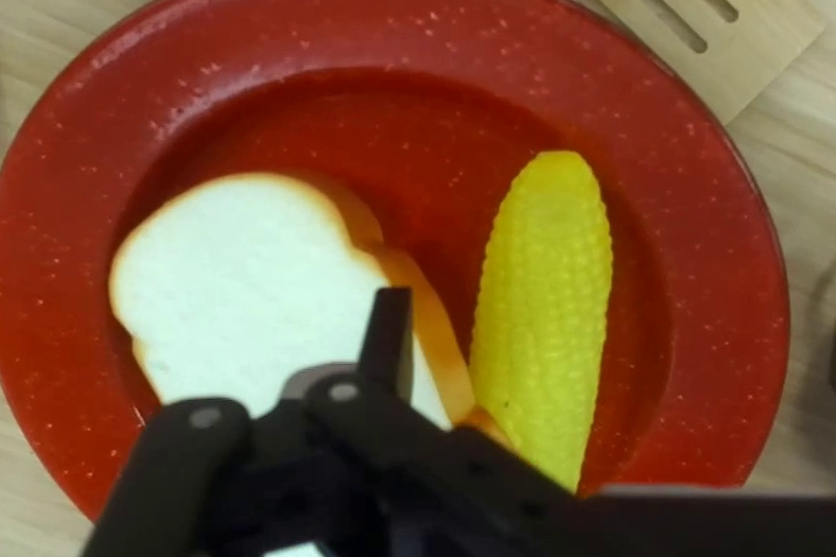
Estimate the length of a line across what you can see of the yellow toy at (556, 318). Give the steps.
Real size: about 4.1 cm
Opposite edges: (476, 307), (607, 326)
Size in pixels = sqrt((607 - 476)^2 + (326 - 307)^2) = 132 px
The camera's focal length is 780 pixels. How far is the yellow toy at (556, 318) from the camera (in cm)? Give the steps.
Distance from the camera = focal length * real size / size in pixels = 780 * 4.1 / 132 = 24.2 cm
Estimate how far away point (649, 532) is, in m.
0.088
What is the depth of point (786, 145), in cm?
24.5
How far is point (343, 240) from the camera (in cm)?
22.5
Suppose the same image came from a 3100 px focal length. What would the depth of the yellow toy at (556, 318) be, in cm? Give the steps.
Distance from the camera = focal length * real size / size in pixels = 3100 * 4.1 / 132 = 96.3 cm
